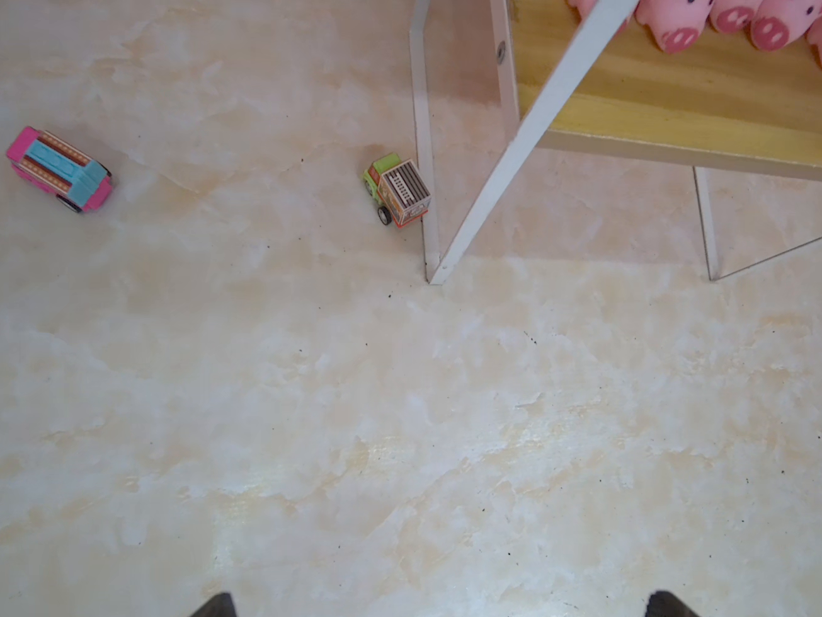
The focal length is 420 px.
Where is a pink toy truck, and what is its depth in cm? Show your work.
Location: (55, 166)
Endpoints: (45, 191), (74, 148)
Span in pixels = sqrt((74 - 45)^2 + (191 - 148)^2) = 52 px
Physical span ≈ 2.8 cm
Distance from the camera = focal length * physical span / span in pixels = 420 * 2.8 / 52 = 22.6 cm
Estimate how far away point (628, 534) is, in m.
0.342
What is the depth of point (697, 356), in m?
0.388
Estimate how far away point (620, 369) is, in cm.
36.2
